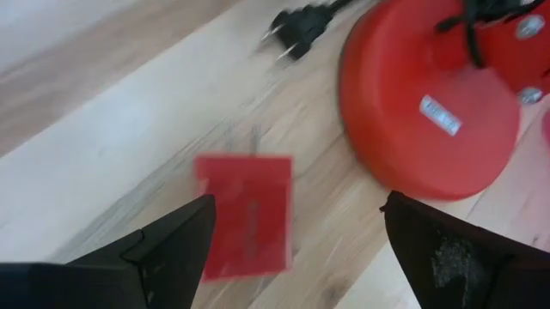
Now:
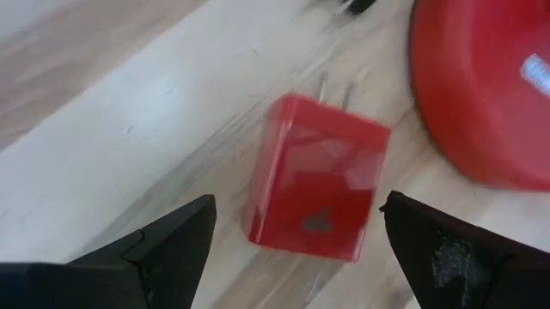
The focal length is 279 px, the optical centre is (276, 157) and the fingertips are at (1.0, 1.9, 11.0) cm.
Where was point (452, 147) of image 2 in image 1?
[374, 164]
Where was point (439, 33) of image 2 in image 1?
[358, 78]
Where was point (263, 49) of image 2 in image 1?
[218, 86]
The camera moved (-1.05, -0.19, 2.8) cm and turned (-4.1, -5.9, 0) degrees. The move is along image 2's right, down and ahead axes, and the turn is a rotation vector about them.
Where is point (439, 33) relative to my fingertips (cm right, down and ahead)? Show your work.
Same point in image 1: (358, 78)
Lens distortion: small
Without the rotation = (358, 78) rotated by (4.1, 5.9, 0) degrees = (393, 53)
Disparity in x = 393 - 439 = -46 px
Pixels from centre = 393 - 276 = 117 px
Depth = (focal length · move right - pixels from centre · move ahead) / disparity = (279 · (-1.05) - 117 · 2.8) / (-46) = (-292.95 - 327.6) / (-46) = -620.55 / (-46) = 13.5 cm
Right of the camera ≈ 8.0 cm
Down from the camera ≈ -6.1 cm
From the fingertips = (right, down, depth) - fingertips = (8.0, -6.1, 13.5) - (1.0, 1.9, 11.0) = (7.0, -8.0, 2.5) cm
Is that point where the fingertips would close? no
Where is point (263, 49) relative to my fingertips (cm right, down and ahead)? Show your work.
Same point in image 1: (218, 86)
Lens distortion: small
Without the rotation = (218, 86) rotated by (4.1, 5.9, 0) degrees = (247, 66)
Disparity in y = 66 - 49 = 17 px
Pixels from centre = 66 - 157 = -91 px
Depth = (focal length · move down - pixels from centre · move ahead) / disparity = (279 · (-0.19) - (-91) · 2.8) / 17 = (-53.01 - (-254.8)) / 17 = 201.79 / 17 = 11.9 cm
Right of the camera = (x - centre x) · depth / focal length = (263 - 276) · 11.9 / 279 = -0.6 cm
Down from the camera = (y - centre y) · depth / focal length = (49 - 157) · 11.9 / 279 = -4.6 cm
From the fingertips = (right, down, depth) - fingertips = (-0.6, -4.6, 11.9) - (1.0, 1.9, 11.0) = (-1.6, -6.5, 0.9) cm
Is that point where the fingertips would close? no
